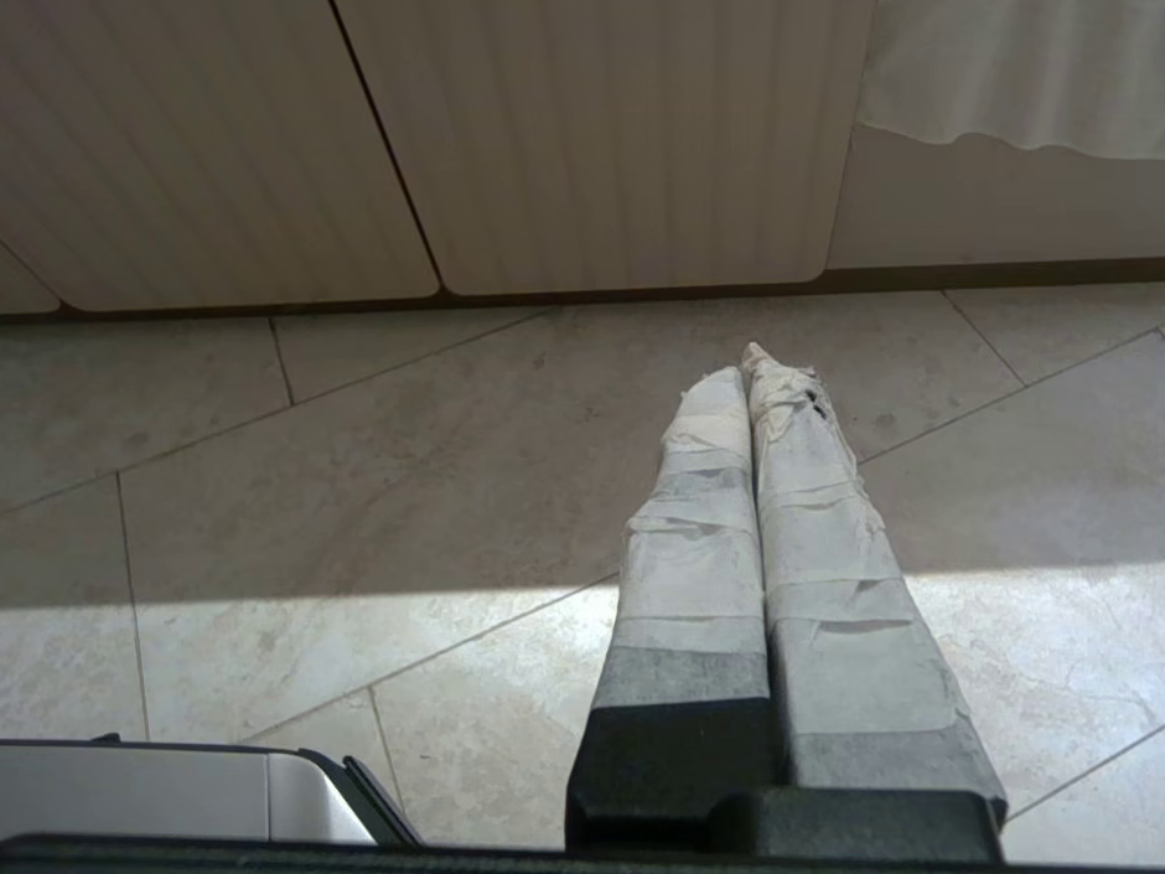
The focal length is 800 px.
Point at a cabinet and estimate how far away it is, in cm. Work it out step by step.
Pixel: (619, 132)
Opposite edges: (389, 138), (848, 138)
Size in the image = 848 - 389 = 459 px
Actual size ≈ 41.5 cm
Distance from the camera = focal length · actual size / size in the image = 800 · 41.5 / 459 = 72.3 cm
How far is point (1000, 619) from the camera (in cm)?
74.0
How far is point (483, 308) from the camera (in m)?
0.955
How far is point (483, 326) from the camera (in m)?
0.938
